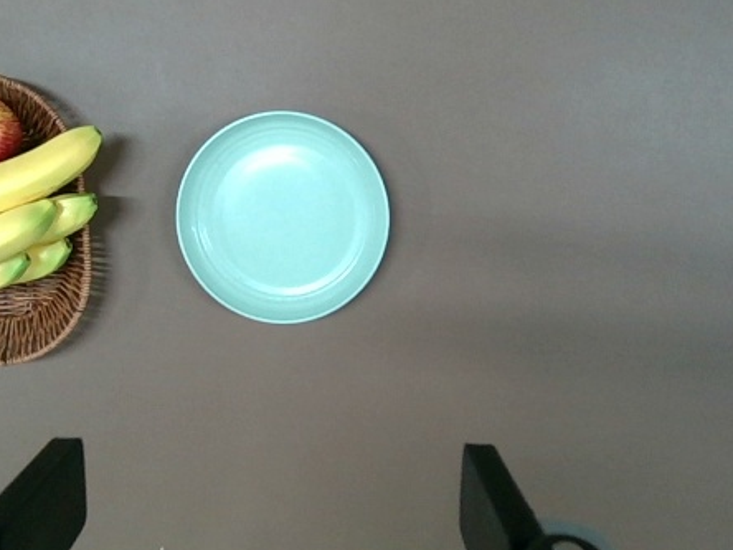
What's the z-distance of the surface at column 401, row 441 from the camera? Around 668 mm.
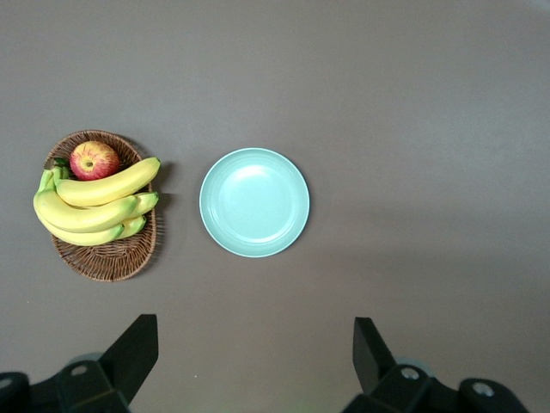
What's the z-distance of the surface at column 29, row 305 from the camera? Around 677 mm.
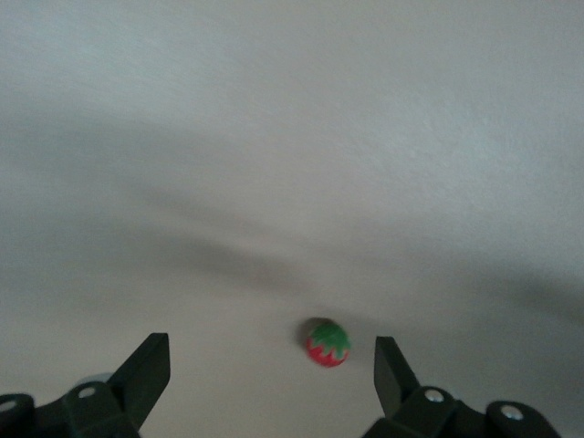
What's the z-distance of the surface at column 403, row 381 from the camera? Around 116 mm.
